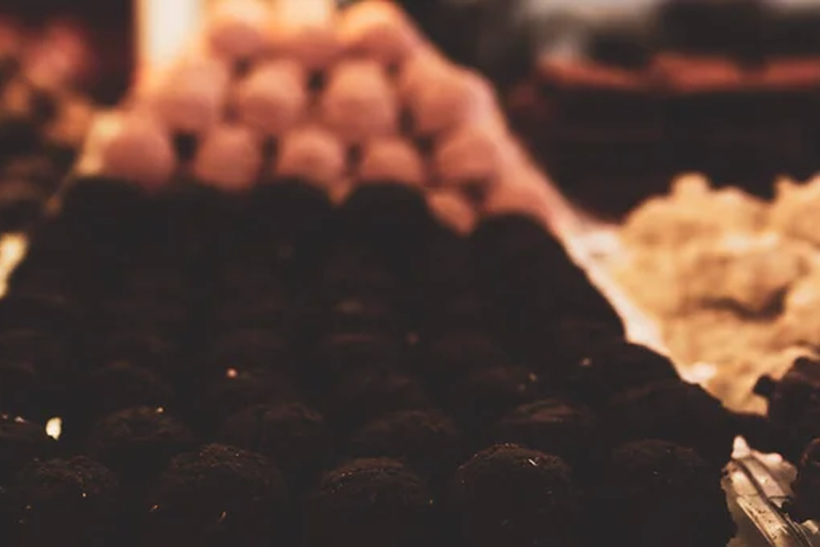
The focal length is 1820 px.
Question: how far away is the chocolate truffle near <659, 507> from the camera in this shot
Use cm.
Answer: Maybe 41 cm.

